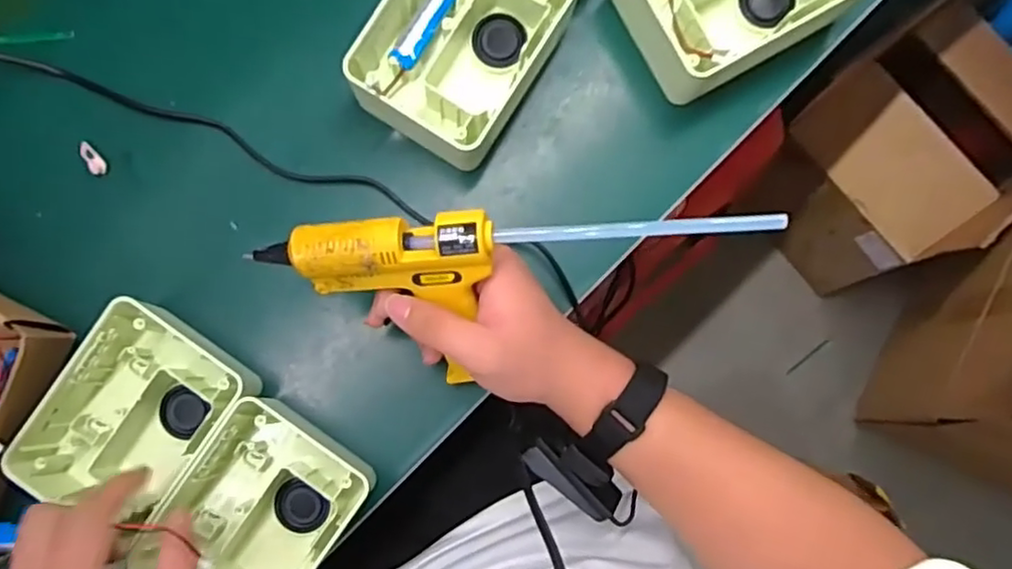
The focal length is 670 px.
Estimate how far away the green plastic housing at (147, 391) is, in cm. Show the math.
Edges: (171, 313), (37, 501)
Actual size ≈ 15.9 cm
Size in the image = √((171 − 37)² + (501 − 313)²) = 231 px
Depth = focal length × actual size / size in the image = 670 × 15.9 / 231 = 46.1 cm
